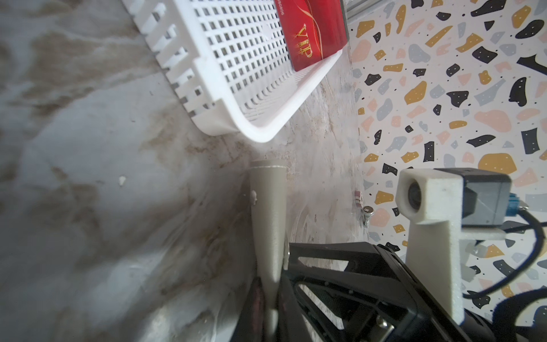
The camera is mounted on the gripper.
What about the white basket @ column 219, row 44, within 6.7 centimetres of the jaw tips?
No
